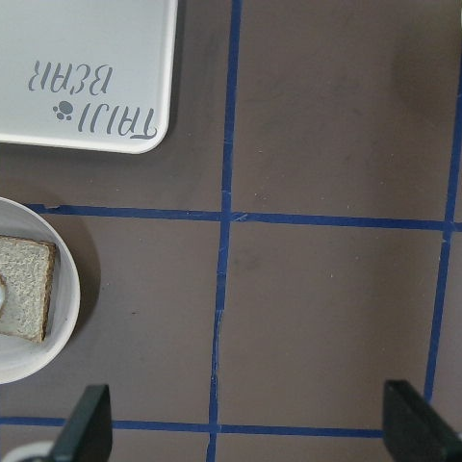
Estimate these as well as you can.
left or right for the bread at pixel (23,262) left
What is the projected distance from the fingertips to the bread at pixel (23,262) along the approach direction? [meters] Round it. 0.30
